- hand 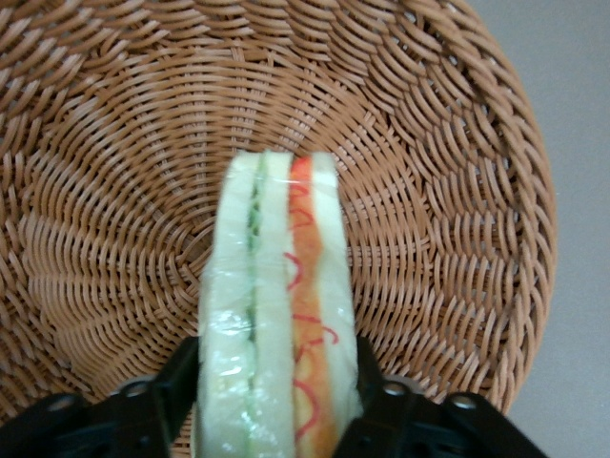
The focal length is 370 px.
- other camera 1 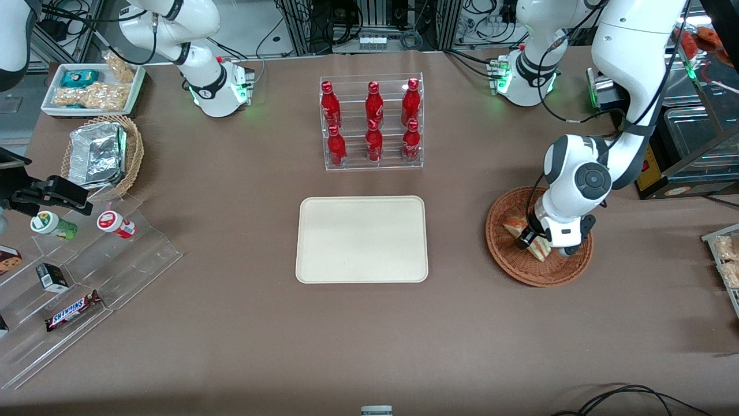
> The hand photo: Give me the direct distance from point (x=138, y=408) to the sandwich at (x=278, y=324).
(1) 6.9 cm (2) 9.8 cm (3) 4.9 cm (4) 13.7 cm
3
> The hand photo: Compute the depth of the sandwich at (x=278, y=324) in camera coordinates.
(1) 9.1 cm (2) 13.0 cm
2
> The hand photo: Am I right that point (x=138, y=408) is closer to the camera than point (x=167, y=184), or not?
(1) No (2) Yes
2
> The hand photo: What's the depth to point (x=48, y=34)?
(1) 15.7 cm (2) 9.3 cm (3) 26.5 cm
1
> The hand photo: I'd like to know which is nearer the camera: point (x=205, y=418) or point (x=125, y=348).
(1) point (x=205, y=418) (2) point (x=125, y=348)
1
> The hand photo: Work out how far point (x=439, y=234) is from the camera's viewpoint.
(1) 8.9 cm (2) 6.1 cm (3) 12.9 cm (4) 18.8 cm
4
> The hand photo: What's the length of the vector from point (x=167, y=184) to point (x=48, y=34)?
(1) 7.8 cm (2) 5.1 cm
1
